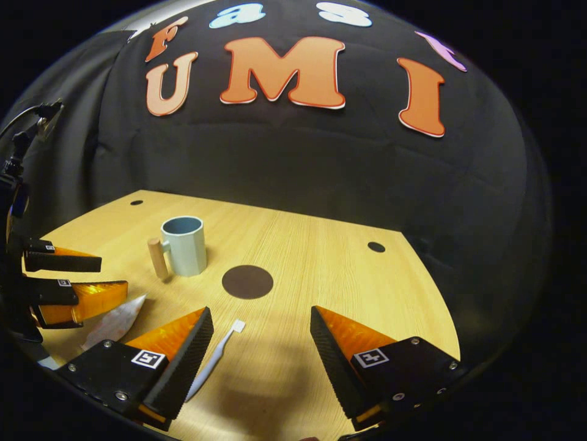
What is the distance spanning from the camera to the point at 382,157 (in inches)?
19.15

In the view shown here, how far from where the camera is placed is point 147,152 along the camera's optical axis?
1.766 feet

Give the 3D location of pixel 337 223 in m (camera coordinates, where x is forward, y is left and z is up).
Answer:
(0.563, -0.128, -0.008)

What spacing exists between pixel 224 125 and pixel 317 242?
483 millimetres

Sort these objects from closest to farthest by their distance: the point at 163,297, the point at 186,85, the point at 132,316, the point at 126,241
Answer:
the point at 132,316, the point at 163,297, the point at 126,241, the point at 186,85

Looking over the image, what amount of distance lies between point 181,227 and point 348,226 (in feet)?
1.424

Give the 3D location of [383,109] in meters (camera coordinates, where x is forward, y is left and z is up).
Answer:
(0.410, -0.259, 0.334)

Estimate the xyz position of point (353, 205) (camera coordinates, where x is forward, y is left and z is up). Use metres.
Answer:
(0.587, -0.187, 0.052)

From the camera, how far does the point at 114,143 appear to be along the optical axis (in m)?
0.443

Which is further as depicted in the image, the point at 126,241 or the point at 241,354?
the point at 126,241

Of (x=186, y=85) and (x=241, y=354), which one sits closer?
(x=241, y=354)

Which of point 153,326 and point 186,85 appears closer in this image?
point 153,326

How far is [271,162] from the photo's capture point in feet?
1.864

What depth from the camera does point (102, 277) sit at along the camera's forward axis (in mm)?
193

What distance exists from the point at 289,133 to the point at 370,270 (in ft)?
1.454

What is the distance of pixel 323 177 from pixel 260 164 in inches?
7.72

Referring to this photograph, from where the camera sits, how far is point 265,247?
0.381 m

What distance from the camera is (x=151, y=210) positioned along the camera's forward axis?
1.577 ft

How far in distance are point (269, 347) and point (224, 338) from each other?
5.2 cm

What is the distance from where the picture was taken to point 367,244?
45.6cm

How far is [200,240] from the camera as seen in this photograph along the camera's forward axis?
0.850ft

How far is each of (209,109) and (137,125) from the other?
0.302 metres

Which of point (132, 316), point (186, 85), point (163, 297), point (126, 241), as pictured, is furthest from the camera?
point (186, 85)
